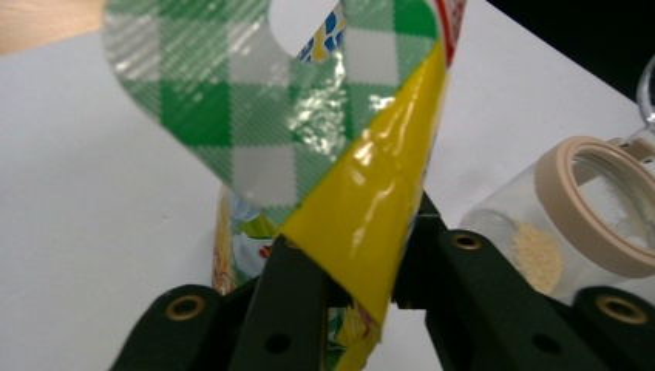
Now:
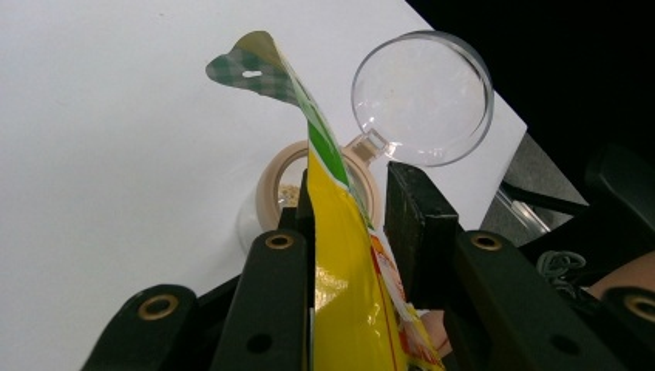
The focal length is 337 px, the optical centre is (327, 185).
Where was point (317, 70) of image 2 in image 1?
[491, 101]
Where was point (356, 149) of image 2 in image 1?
[629, 147]
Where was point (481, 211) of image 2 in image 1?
out of view
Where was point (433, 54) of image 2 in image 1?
out of view
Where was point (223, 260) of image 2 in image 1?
hidden
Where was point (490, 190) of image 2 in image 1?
out of view
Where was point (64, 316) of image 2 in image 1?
hidden
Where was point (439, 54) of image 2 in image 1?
out of view
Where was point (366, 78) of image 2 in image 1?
out of view
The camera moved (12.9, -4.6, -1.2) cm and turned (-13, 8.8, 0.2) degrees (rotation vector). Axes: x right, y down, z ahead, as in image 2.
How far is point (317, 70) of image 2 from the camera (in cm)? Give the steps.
Match in image 1: (491, 101)
Lens distortion: small
Corrected for the turn = (491, 101) rotated by (13, -8.8, -0.2) degrees = (441, 21)
Parallax in x = 441 - 317 = 124 px
Pixels from centre = 441 - 327 = 114 px
Depth = (focal length * move right - pixels from centre * move ahead) / parallax = (337 * 12.9 - 114 * (-1.2)) / 124 = (4347.3 - (-136.8)) / 124 = 4484.1 / 124 = 36.2 cm
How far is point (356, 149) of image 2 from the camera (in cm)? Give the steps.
Match in image 1: (629, 147)
Lens distortion: small
Corrected for the turn = (629, 147) rotated by (13, -8.8, -0.2) degrees = (558, 74)
Parallax in x = 558 - 356 = 202 px
Pixels from centre = 558 - 327 = 231 px
Depth = (focal length * move right - pixels from centre * move ahead) / parallax = (337 * 12.9 - 231 * (-1.2)) / 202 = (4347.3 - (-277.2)) / 202 = 4624.5 / 202 = 22.9 cm
